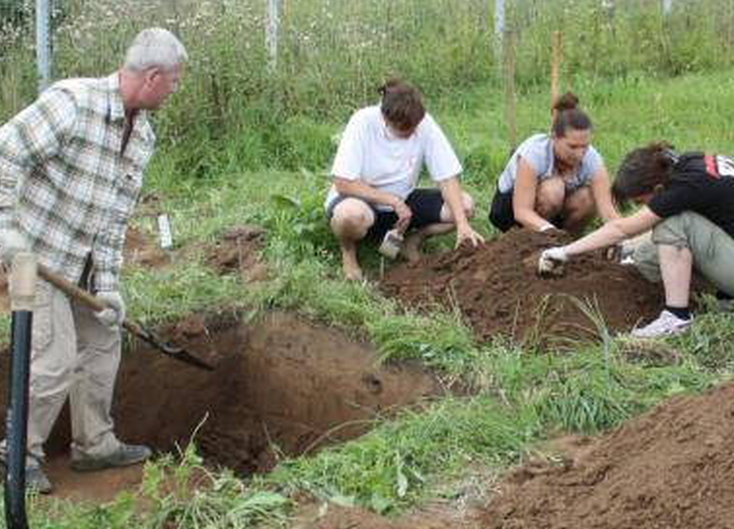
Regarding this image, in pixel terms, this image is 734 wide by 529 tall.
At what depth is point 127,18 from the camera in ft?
35.1

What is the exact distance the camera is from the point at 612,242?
6306mm

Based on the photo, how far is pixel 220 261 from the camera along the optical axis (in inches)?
298

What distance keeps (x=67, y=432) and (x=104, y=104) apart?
85.1 inches

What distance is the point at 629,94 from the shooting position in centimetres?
1231

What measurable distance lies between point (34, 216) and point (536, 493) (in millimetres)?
2197

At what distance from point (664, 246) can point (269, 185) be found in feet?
11.1

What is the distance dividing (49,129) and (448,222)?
2983 mm

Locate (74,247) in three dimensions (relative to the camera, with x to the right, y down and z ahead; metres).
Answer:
(-1.14, -0.06, 5.27)

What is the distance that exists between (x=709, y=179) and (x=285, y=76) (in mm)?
5200

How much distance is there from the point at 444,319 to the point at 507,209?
1269 mm

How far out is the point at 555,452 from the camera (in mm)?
4969

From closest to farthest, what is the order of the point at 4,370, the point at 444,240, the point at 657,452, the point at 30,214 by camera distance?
the point at 657,452 < the point at 30,214 < the point at 4,370 < the point at 444,240

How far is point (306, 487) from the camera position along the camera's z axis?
15.5 feet

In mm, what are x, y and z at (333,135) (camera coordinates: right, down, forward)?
(-231, -918, 9541)

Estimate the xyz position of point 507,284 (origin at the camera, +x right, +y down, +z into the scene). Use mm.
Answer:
(695, 101, 6555)

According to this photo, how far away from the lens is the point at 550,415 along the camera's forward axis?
17.3 feet

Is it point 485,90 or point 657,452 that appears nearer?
point 657,452

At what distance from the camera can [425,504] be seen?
4579 millimetres

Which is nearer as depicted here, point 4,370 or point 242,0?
point 4,370

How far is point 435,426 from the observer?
511cm

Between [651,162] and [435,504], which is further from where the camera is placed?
[651,162]

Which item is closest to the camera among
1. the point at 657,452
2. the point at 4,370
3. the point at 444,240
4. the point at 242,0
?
the point at 657,452
